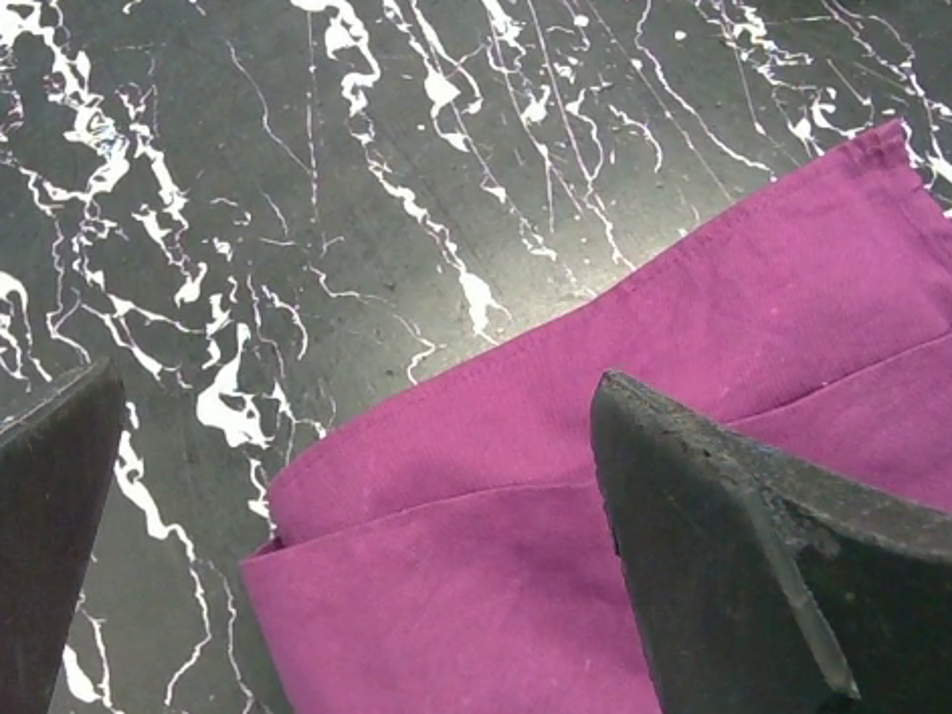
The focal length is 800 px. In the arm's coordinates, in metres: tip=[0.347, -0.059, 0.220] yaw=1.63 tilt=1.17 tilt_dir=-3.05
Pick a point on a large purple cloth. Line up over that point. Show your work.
Large purple cloth: pixel (437, 583)
Where the gripper would land: (387, 453)
Gap right in the picture ≈ 0.017 m
Gap up in the picture ≈ -0.042 m
Picture right, in the arm's axes = (cos(yaw), sin(yaw)) = (cos(1.63), sin(1.63)) = (-0.059, 0.998)
Picture up, in the arm's axes = (-sin(yaw), cos(yaw)) = (-0.998, -0.059)
Move = gap right × picture right + gap up × picture up = 0.017 × (-0.059, 0.998) + (-0.042) × (-0.998, -0.059) = (0.041, 0.019) m
New position = tip + move = (0.347, -0.059) + (0.041, 0.019) = (0.388, -0.040) m
Length of the move = √(0.041² + 0.019²) = 0.045 m
Lined up before the move (within 0.02 m)? 0.045 ≥ 0.02, so no
